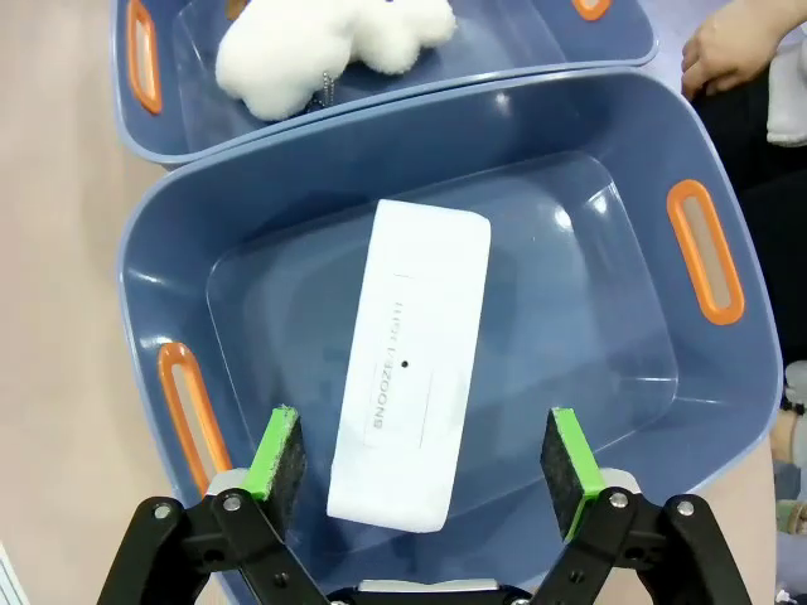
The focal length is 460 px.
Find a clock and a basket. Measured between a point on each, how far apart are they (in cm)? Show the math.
Clock: at (410, 378), depth ≈ 16.8 cm
Basket: at (706, 259), depth ≈ 21.3 cm
Gap in the image plane ≈ 17.2 cm
Depth gap = 21.3 − 16.8 = 4.5 cm
Total distance = √(gap in the image plane² + depth gap²) = √(17.2² + 4.5²) = 17.8 cm
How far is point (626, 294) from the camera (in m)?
0.26
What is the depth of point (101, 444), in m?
0.23
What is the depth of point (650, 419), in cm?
25.6
